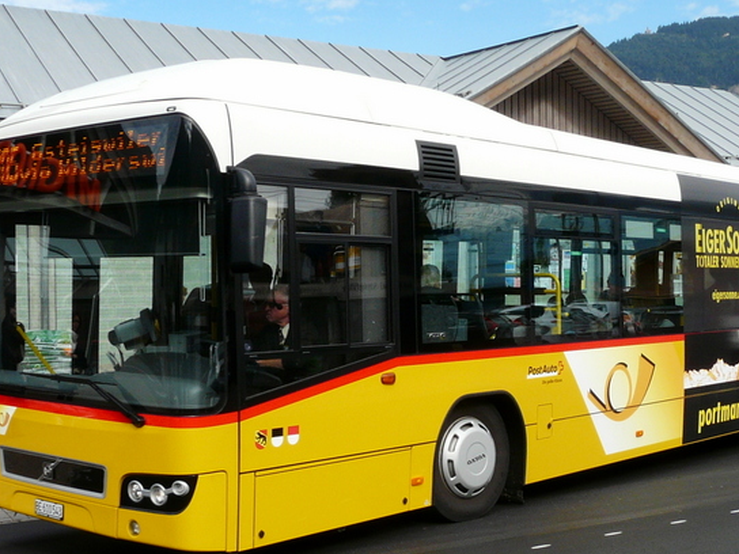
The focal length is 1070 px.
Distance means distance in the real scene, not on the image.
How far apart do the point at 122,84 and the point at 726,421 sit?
7105 mm

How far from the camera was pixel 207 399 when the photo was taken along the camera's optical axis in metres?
6.01

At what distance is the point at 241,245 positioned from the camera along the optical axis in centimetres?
574

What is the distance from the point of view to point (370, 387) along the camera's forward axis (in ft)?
23.0

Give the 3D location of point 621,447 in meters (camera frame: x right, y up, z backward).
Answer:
(2.22, -1.50, -9.33)

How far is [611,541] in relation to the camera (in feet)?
24.2

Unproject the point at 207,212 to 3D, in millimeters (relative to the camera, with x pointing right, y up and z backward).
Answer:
(-897, 356, -6036)

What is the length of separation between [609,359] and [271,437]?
387 centimetres

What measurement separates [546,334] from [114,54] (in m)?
11.2

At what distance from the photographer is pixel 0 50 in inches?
640

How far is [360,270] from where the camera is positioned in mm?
7012

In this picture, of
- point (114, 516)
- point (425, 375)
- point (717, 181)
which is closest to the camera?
point (114, 516)

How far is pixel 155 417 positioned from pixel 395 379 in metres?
1.78

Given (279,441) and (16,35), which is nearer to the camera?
(279,441)

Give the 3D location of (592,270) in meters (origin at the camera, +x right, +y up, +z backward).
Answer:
(1.88, 0.05, -8.97)

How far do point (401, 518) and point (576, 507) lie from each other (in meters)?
1.48

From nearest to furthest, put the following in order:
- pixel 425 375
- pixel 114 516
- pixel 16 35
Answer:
pixel 114 516, pixel 425 375, pixel 16 35

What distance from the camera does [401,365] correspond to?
7214mm

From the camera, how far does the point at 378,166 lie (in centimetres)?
717

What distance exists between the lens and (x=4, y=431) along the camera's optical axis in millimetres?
6928

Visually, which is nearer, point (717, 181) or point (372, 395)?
point (372, 395)

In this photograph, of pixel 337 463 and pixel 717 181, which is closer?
pixel 337 463

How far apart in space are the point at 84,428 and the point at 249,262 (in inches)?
60.4
